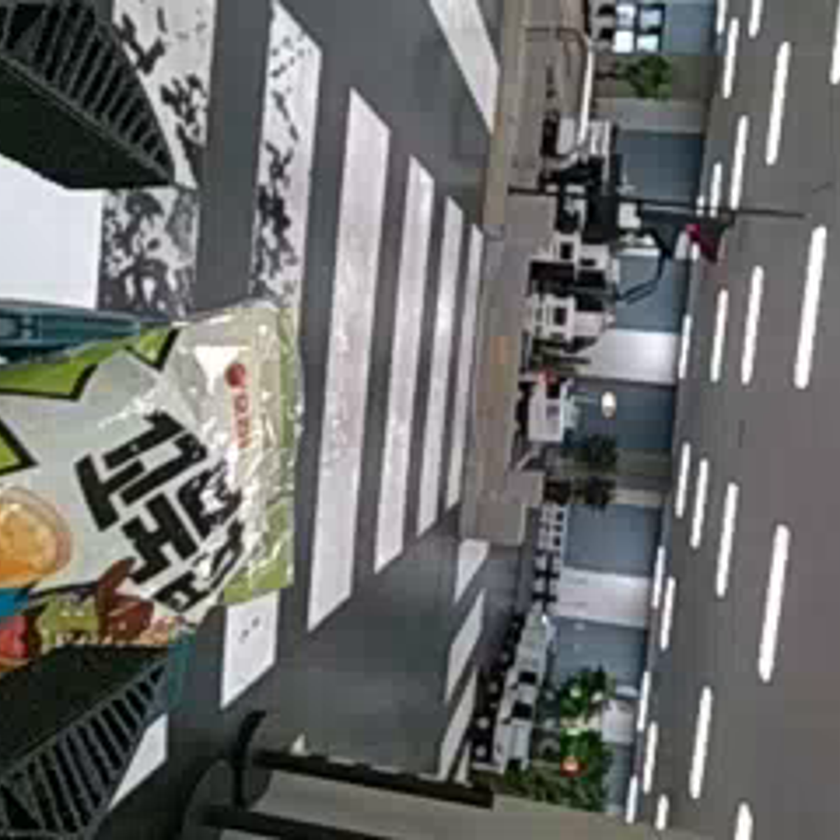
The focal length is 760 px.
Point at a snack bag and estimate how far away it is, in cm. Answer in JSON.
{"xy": [61, 491], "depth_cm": 27.6}
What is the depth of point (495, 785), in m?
9.17
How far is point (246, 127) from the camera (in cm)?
222.8
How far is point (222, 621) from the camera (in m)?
2.41
